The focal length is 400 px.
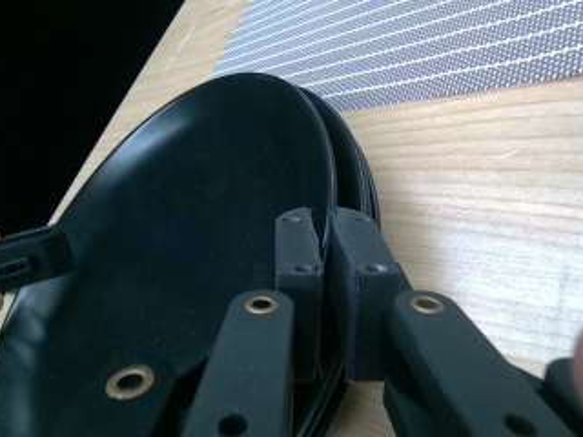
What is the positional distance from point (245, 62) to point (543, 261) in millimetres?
258

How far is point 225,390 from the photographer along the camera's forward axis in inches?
2.03

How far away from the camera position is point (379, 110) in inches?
7.62

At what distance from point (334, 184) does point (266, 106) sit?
0.280 feet

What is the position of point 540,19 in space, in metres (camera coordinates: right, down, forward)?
(0.102, -0.082, 0.161)

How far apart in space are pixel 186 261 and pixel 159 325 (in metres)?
0.034

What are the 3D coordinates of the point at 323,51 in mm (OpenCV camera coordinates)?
(20, -105, 248)

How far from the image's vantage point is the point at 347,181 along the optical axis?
0.126 metres

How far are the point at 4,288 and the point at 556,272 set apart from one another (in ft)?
0.810

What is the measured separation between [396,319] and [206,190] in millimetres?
161

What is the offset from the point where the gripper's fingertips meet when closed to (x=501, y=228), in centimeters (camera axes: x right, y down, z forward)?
(6.2, -0.3, 2.0)

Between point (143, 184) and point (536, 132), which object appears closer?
point (536, 132)

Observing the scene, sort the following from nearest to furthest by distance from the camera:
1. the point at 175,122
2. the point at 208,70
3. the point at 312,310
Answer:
the point at 312,310 < the point at 175,122 < the point at 208,70

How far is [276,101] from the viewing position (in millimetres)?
181

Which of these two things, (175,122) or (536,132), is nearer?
(536,132)

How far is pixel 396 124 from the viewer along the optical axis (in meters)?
0.183

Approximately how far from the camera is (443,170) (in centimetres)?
15.6

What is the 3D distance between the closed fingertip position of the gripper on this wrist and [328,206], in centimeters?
1.0

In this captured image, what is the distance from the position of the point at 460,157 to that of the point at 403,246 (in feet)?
0.137

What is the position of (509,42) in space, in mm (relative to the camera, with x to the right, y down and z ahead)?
(91, -74, 165)

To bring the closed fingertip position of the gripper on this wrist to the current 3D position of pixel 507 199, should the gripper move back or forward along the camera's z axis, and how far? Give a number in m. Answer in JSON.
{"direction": "forward", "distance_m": 0.023}

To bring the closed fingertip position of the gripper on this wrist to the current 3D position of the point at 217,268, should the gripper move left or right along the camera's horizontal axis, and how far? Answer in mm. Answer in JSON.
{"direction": "left", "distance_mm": 43}

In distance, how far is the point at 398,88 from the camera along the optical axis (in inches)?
7.58

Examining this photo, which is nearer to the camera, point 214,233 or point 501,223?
point 501,223

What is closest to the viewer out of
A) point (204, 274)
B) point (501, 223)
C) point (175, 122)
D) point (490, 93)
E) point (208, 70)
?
point (501, 223)

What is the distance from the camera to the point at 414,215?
0.155 m

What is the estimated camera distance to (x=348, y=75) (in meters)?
0.221
